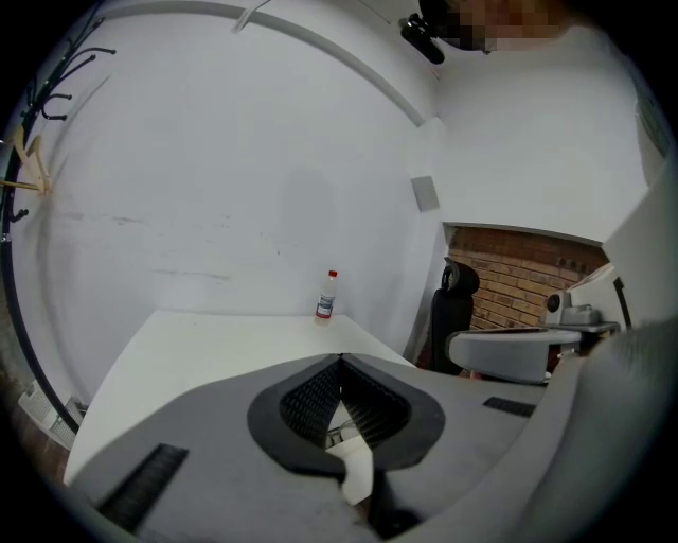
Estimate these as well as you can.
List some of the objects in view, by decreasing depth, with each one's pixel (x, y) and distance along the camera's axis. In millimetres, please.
plastic bottle: [327, 295]; 633 mm
black office chair: [452, 304]; 626 mm

